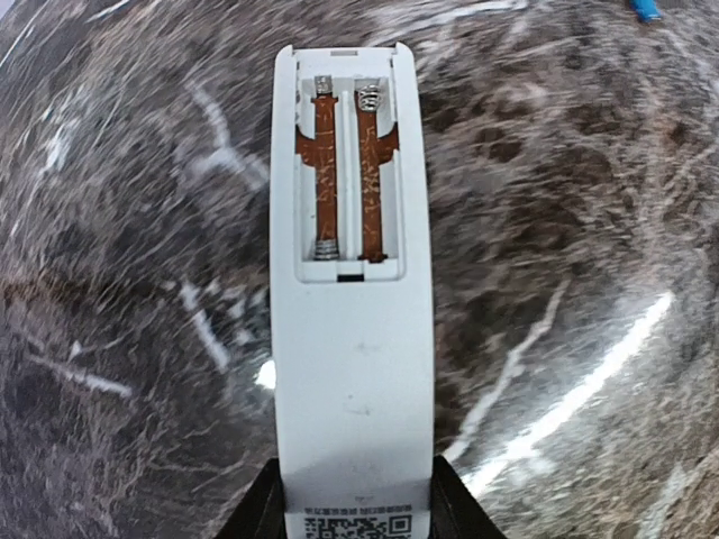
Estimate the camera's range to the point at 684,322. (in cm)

Approximately 11.2 centimeters

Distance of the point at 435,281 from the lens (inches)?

Approximately 5.2 inches

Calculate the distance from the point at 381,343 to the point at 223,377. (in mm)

Approximately 88 millimeters

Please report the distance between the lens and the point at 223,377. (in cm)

Approximately 14.2 centimeters

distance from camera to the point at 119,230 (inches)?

Approximately 6.1 inches

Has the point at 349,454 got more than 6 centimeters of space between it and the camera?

Yep

